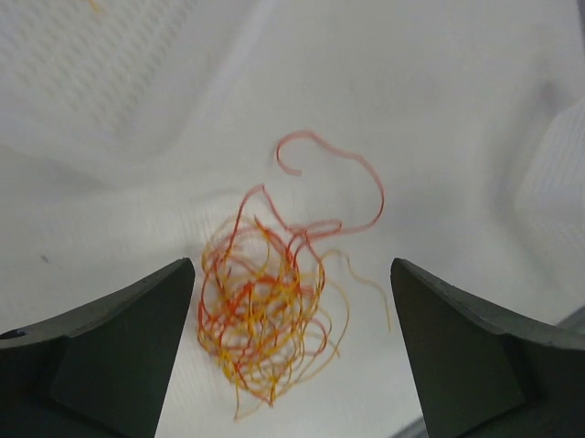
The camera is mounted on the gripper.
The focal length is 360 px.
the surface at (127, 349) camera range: 9.4 centimetres
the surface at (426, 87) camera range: 44.0 centimetres
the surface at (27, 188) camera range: 26.5 centimetres
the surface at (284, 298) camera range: 34.1 centimetres
